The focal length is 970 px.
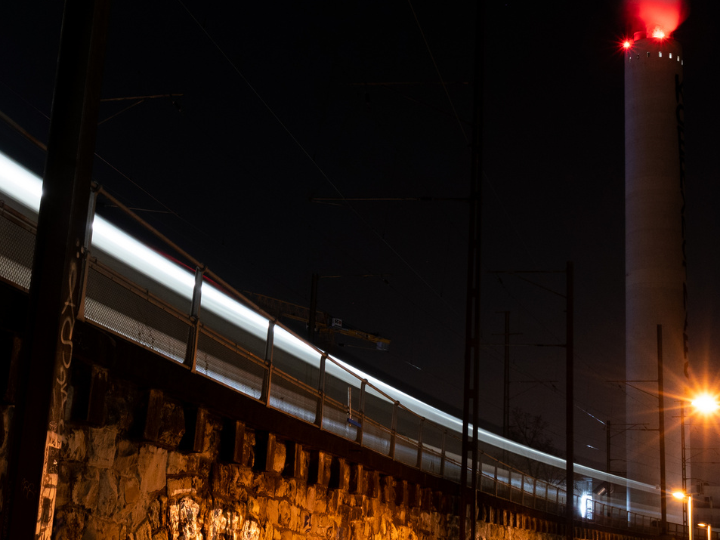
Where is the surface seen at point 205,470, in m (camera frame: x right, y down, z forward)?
(-1.73, 2.25, 10.98)

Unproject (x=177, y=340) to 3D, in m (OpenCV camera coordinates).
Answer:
(-2.21, 0.85, 11.91)

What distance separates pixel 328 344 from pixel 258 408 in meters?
44.3

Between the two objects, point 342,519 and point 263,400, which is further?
point 342,519

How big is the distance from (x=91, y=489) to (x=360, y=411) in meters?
9.49

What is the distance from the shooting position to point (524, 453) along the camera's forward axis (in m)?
60.9

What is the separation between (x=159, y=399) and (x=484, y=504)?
20581mm

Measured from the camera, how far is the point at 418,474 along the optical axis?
21519mm

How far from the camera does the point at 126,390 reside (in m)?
9.17

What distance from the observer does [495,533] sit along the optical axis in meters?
30.8

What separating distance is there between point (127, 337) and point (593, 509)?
52.3 m

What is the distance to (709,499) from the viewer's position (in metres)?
78.5

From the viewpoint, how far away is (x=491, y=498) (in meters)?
29.2

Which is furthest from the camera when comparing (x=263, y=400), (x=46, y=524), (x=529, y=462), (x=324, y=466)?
(x=529, y=462)

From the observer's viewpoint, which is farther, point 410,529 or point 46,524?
point 410,529

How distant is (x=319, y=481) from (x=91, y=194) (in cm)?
789

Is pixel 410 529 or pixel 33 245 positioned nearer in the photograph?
pixel 33 245

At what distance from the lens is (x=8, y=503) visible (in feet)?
22.4

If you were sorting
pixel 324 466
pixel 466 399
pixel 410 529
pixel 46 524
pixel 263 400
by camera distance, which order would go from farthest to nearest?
pixel 466 399 > pixel 410 529 > pixel 324 466 > pixel 263 400 > pixel 46 524

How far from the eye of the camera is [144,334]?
10.6 m

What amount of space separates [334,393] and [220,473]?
17309mm

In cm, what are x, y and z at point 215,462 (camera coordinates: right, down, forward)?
(-165, 221, 1126)

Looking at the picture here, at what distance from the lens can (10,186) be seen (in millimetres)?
11305
